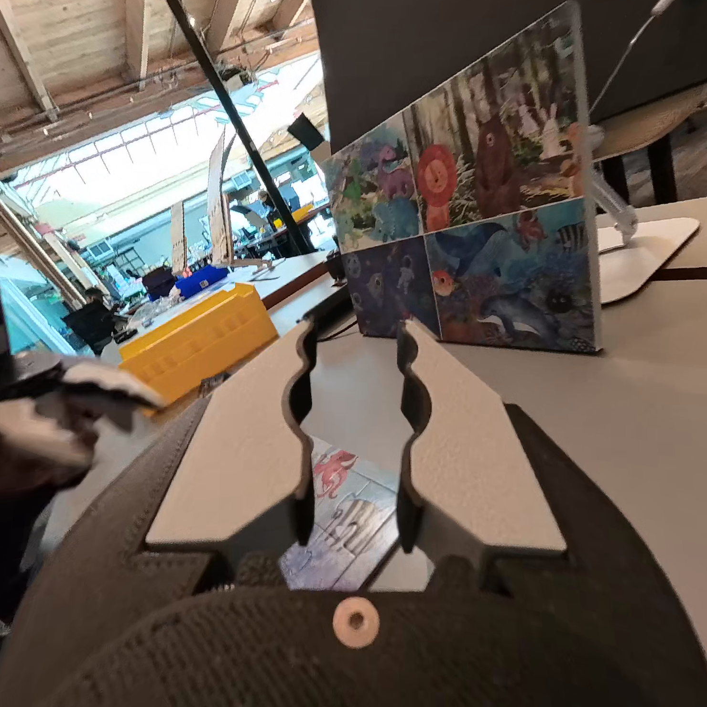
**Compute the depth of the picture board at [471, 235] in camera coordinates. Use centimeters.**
33.3 cm

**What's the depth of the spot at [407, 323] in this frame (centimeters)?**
13.3 cm

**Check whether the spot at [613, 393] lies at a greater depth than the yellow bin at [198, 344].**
No

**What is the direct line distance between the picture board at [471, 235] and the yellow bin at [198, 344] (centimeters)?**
49.8 cm

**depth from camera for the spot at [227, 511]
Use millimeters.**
68 mm

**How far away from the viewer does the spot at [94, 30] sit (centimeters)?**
440.2 cm

